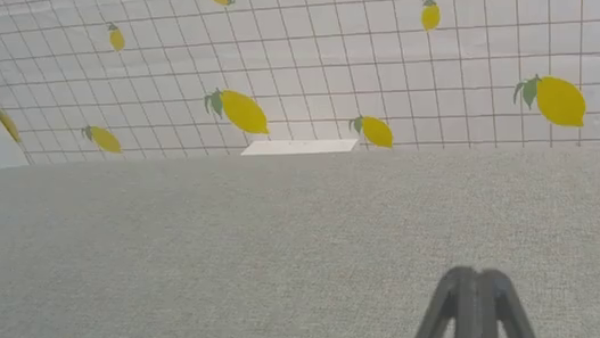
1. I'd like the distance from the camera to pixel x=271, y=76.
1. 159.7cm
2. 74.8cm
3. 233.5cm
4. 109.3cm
4.
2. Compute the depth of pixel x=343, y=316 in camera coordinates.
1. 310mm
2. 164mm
1.
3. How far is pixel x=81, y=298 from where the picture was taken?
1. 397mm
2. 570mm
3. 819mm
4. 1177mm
1.
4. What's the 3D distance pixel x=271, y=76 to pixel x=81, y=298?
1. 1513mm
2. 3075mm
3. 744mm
3.
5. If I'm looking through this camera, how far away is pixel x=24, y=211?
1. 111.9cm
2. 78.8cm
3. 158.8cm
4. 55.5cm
4.
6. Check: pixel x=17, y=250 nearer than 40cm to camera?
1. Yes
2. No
2.
